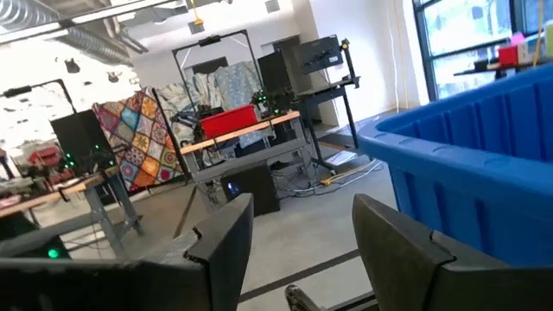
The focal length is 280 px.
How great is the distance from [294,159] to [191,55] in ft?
10.95

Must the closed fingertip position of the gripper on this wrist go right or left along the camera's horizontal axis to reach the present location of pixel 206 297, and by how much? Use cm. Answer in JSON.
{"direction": "left", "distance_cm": 2.5}

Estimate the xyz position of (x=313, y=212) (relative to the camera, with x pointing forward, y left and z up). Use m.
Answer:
(2.568, -0.313, -0.493)

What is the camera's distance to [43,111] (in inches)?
121.30

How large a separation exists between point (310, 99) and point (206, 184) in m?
1.51

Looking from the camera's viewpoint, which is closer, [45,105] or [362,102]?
[45,105]

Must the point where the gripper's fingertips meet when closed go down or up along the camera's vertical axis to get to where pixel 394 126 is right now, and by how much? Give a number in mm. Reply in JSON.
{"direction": "up", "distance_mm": 48}

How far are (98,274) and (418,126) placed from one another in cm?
27.4

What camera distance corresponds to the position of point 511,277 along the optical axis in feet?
0.14

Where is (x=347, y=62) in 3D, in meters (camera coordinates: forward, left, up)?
(3.052, -0.752, 1.049)

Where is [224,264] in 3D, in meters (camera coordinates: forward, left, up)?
(0.067, 0.013, -0.026)

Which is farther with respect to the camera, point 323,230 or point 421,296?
point 323,230

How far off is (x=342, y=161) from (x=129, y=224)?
8.233 ft

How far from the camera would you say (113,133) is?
5035 mm

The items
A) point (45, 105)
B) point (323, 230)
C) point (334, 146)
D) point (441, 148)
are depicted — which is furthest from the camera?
point (334, 146)

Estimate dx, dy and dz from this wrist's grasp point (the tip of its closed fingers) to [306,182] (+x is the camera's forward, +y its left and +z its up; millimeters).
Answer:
(3064, -298, -256)

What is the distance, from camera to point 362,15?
5208mm

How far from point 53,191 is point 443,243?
3111 millimetres

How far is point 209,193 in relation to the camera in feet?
9.82

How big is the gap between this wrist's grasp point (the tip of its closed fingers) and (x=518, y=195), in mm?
88

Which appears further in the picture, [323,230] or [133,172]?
[133,172]

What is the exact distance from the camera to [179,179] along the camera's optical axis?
522.7cm

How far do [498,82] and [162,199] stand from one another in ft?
15.82

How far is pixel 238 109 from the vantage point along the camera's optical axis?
111.54 inches

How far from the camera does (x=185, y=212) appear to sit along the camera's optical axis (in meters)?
3.60

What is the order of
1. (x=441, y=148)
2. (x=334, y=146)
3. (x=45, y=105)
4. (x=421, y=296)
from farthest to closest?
(x=334, y=146) > (x=45, y=105) > (x=441, y=148) > (x=421, y=296)

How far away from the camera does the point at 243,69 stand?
17.459 ft
